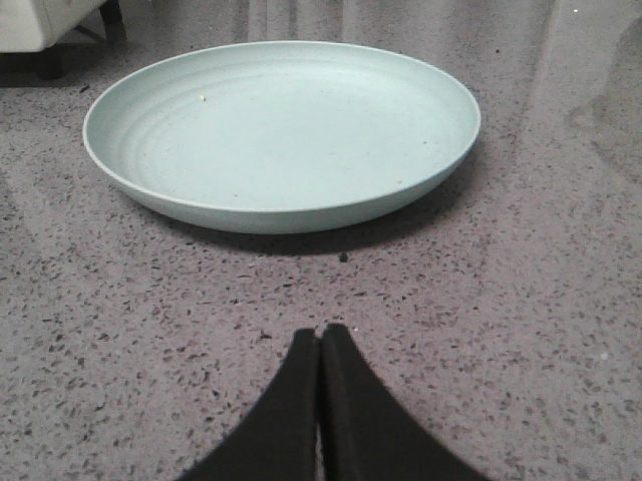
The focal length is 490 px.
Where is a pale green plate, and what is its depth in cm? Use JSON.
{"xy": [280, 129], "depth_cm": 28.6}
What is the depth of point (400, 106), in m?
0.304
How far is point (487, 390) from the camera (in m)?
0.154
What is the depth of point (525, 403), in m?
0.150
